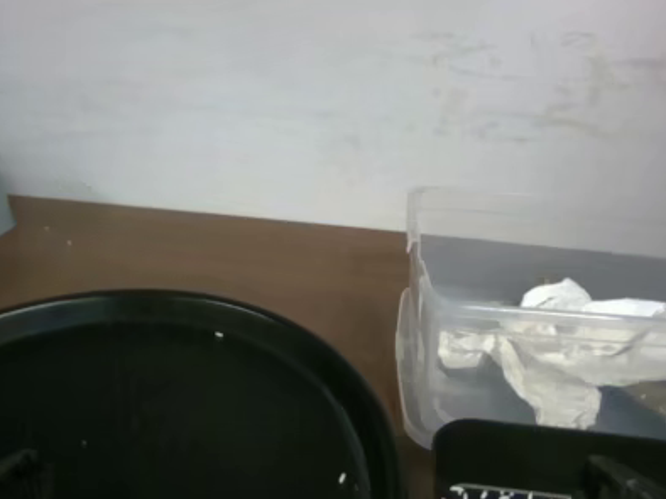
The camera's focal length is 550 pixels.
Question: Is the separation between the round tray at (200, 418) and the tool tip below 120 mm?
Answer: Nope

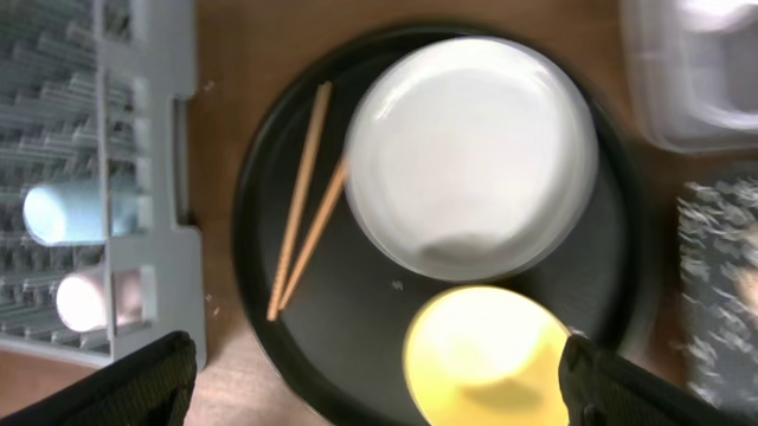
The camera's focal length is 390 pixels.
Question: Is the separation between the round tray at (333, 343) and the tool tip below 600 mm?
Answer: Yep

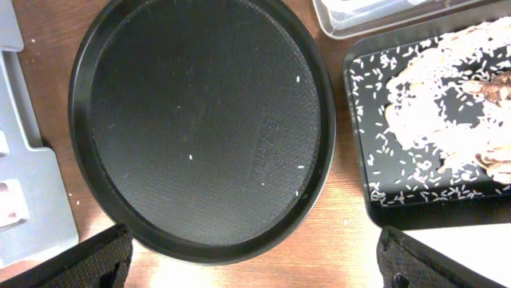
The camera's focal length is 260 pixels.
Question: Is the separation between the shallow black rectangular tray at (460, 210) and the tool tip below 100 mm?
Answer: Nope

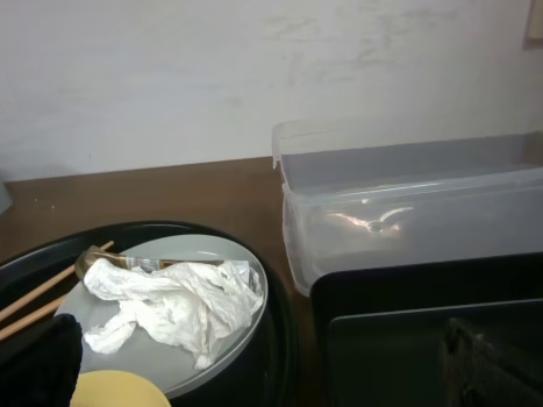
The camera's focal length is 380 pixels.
Question: Is the separation between the yellow bowl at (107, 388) and the tool tip below 300 mm?
Answer: Yep

